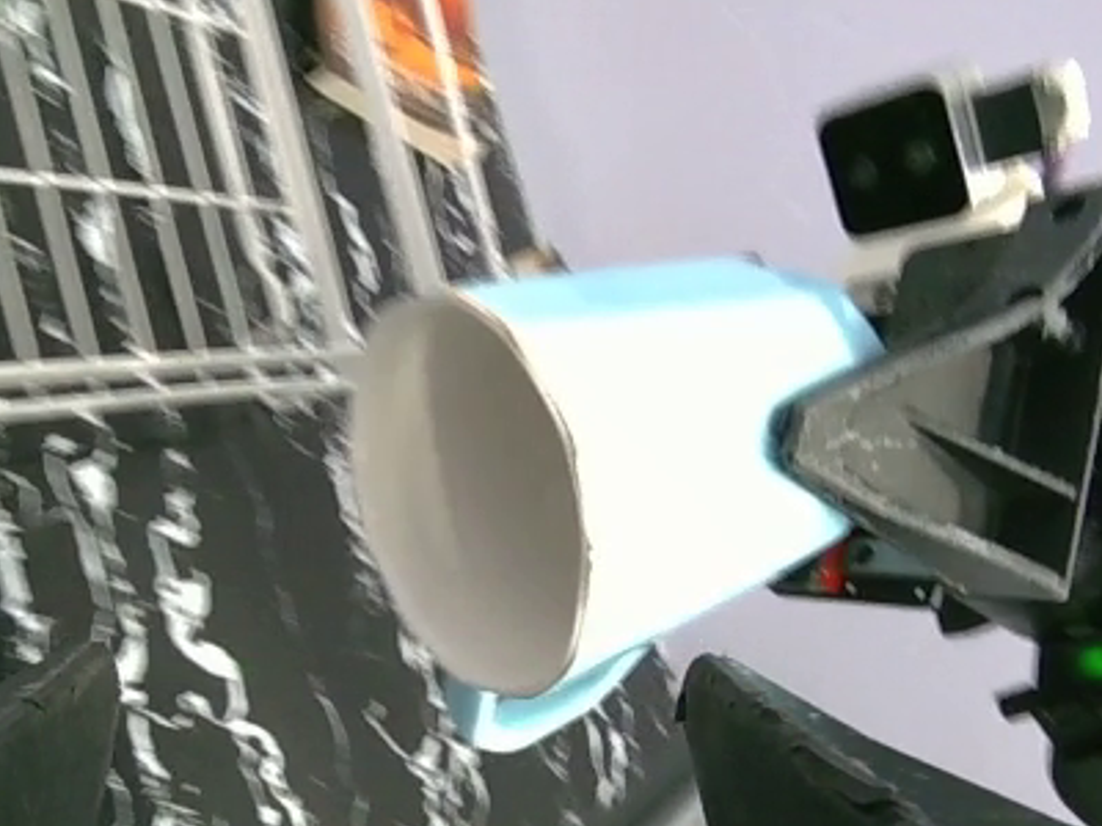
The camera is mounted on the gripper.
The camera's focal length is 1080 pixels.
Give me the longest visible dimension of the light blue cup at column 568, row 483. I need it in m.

0.120 meters

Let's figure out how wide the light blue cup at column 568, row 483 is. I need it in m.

0.071 meters

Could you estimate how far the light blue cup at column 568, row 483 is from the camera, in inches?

7.3 inches

